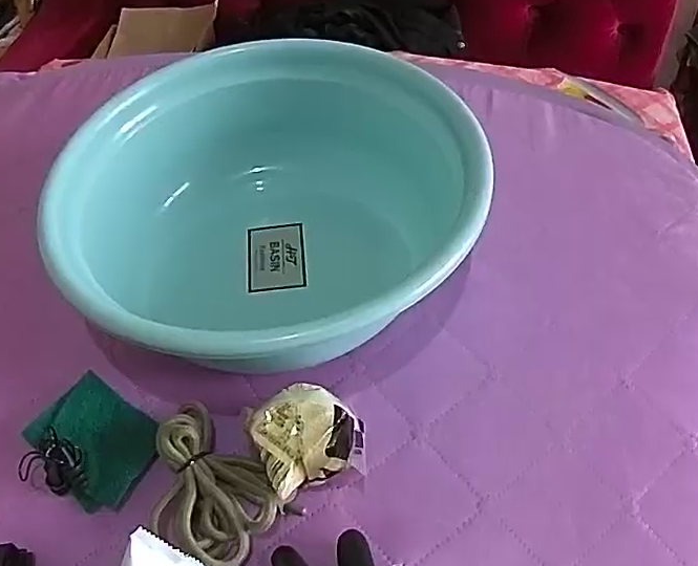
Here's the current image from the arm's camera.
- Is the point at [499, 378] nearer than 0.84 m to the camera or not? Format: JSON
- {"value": true}
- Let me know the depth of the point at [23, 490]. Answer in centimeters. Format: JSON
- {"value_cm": 34.8}
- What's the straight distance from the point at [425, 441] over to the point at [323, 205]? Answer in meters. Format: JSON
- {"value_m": 0.198}
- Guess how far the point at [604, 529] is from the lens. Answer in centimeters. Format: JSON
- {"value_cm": 31.6}
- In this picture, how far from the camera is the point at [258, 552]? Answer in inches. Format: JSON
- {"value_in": 12.8}
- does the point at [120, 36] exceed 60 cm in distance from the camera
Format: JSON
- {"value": true}
